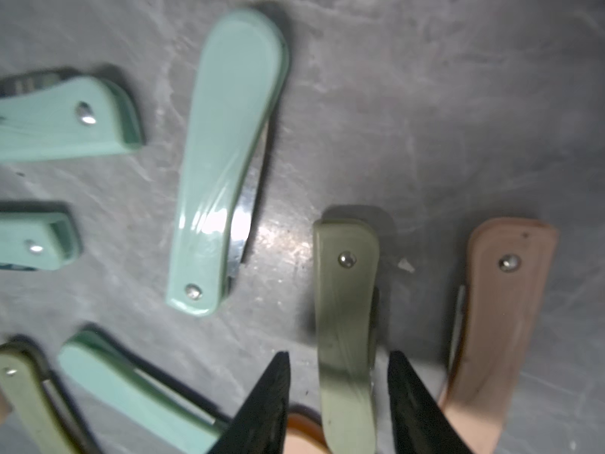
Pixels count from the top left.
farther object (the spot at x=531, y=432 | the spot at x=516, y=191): The spot at x=531, y=432.
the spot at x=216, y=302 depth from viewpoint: 101mm.
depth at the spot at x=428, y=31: 63mm.
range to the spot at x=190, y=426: 129mm.
